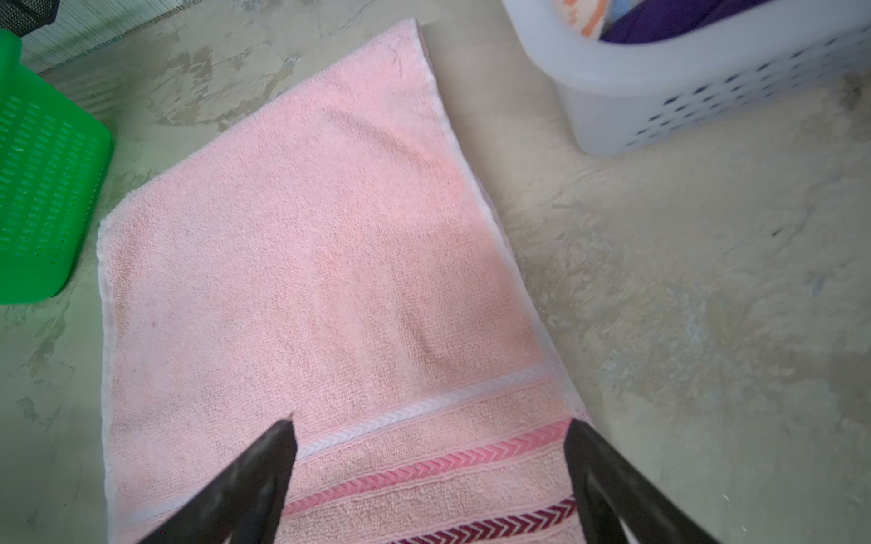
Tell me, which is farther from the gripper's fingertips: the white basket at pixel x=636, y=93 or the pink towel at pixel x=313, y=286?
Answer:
the pink towel
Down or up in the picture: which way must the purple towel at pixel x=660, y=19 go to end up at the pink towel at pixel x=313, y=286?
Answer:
down
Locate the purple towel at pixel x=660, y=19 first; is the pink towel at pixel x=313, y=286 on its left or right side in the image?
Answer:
left
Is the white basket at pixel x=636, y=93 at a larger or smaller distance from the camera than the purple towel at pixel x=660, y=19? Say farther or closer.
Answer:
closer
